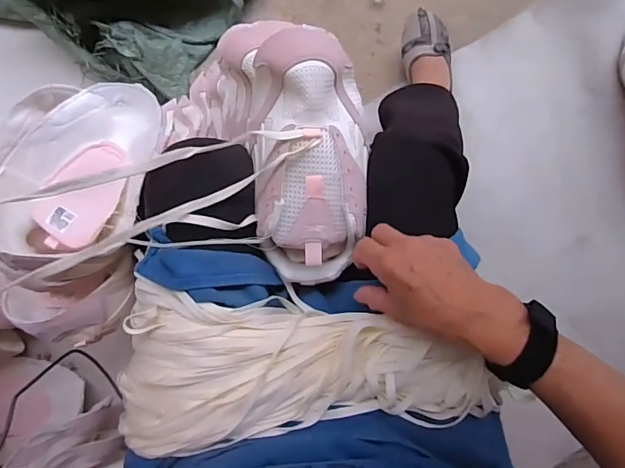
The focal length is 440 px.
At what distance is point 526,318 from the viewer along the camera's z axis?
32.1 cm

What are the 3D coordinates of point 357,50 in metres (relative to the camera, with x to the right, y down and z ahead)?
(0.091, -0.370, 0.878)

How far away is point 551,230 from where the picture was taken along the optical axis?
90.1 cm

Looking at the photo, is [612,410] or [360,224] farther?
[360,224]

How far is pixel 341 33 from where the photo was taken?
87.8 centimetres

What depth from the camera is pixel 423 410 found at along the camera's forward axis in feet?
1.304

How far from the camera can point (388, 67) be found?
0.873 meters

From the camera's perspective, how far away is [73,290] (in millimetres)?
542

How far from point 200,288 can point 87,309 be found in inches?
7.44

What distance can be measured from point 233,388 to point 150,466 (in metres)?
0.111

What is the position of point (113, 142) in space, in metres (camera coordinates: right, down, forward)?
(-0.240, -0.110, 0.526)

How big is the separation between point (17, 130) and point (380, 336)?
1.478ft

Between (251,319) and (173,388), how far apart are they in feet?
0.292

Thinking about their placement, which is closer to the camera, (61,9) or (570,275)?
(61,9)

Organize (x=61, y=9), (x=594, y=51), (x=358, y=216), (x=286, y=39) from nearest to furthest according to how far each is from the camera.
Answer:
1. (x=286, y=39)
2. (x=358, y=216)
3. (x=61, y=9)
4. (x=594, y=51)

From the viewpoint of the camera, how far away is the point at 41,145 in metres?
0.492

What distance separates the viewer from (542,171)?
89.7 cm

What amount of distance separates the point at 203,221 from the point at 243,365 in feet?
0.439

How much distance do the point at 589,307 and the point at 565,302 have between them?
0.045 meters

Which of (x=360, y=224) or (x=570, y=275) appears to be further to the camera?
(x=570, y=275)

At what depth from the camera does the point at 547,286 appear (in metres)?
0.903

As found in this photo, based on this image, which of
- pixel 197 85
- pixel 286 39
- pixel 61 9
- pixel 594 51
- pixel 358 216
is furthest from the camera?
pixel 594 51

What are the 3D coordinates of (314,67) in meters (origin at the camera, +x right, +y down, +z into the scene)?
(0.001, -0.143, 0.376)
